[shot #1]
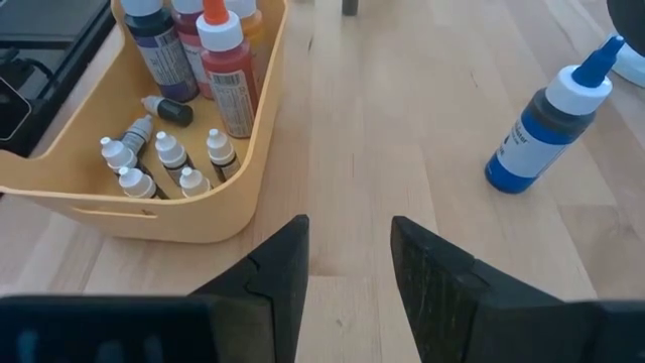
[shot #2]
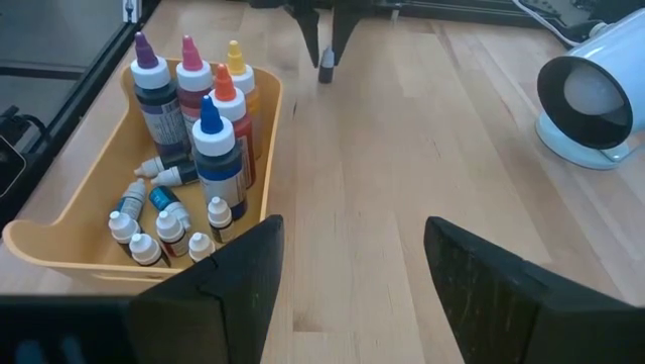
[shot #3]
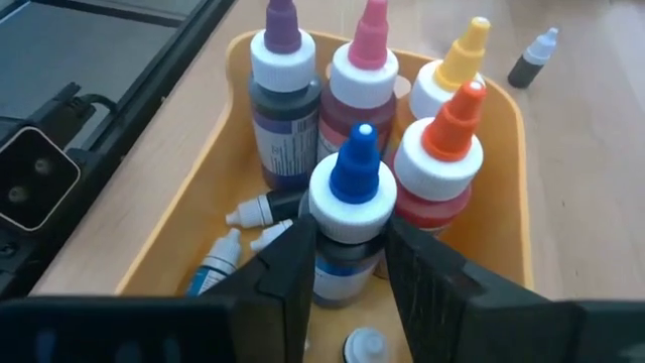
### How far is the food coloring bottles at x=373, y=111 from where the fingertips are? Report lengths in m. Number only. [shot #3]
0.05

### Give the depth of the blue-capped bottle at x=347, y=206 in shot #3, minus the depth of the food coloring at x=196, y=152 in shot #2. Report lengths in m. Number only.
-0.13

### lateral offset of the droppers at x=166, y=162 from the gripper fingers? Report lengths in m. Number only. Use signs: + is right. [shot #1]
-0.12

